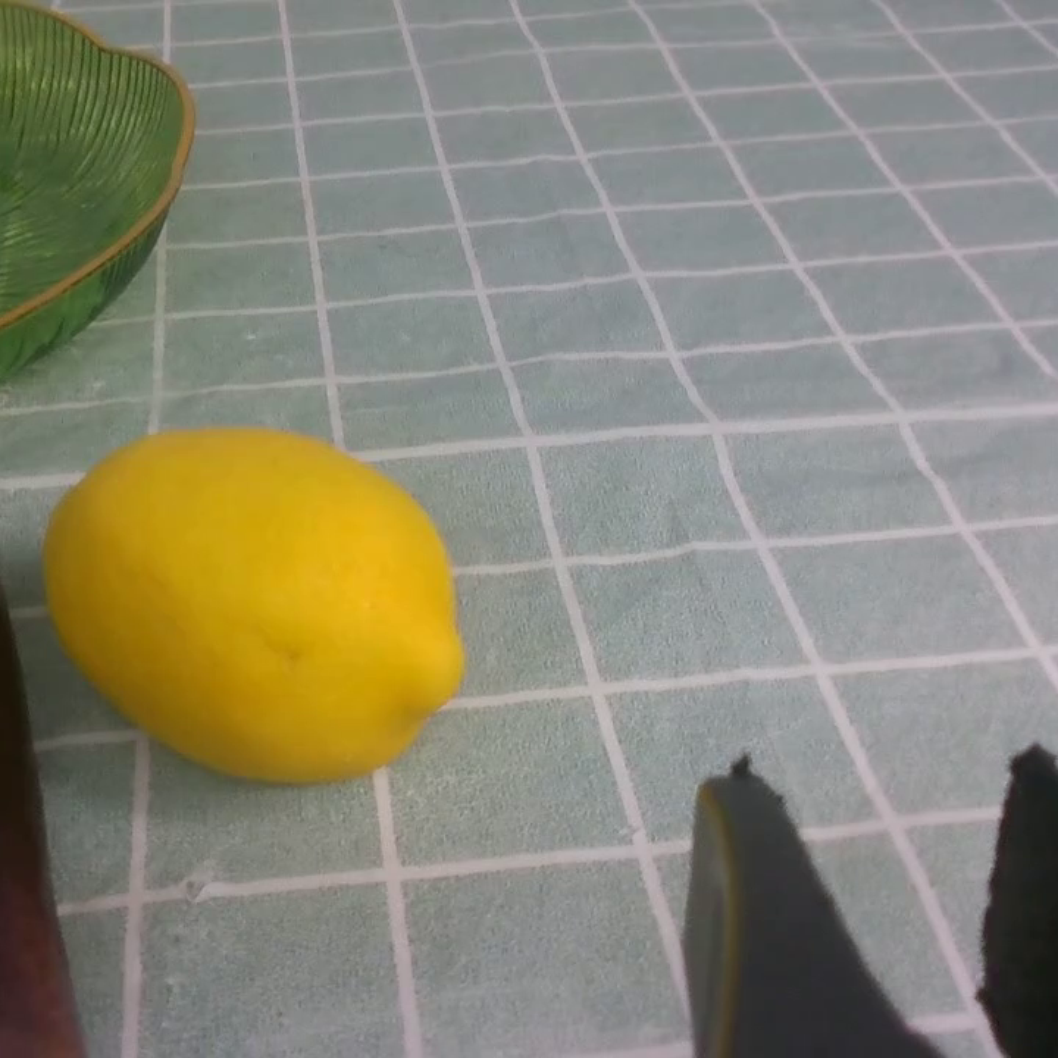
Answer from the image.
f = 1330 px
To fit around the lemon, the fingers should spread 7.8 centimetres.
